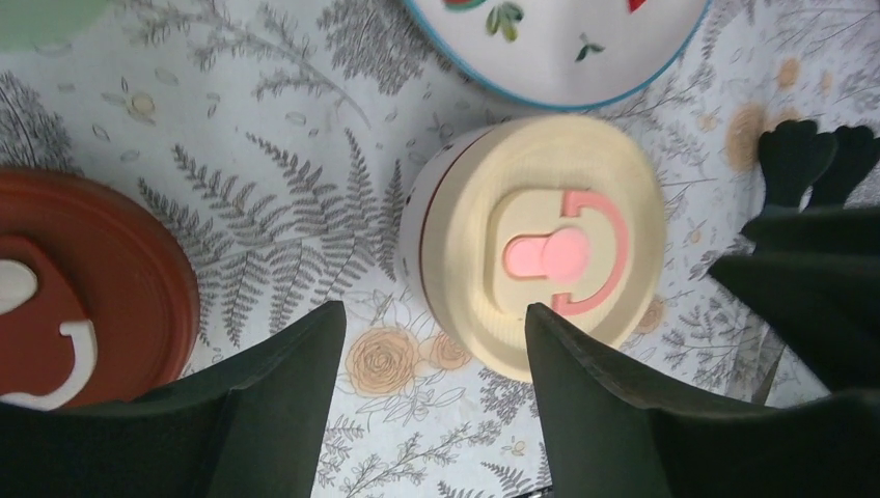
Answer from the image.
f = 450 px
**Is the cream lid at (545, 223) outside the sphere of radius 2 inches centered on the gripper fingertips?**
Yes.

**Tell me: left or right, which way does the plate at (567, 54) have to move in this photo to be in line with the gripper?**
Left.

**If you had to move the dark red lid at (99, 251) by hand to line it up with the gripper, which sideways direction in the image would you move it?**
Right.

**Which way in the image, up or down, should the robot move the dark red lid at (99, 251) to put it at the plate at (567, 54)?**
Up.

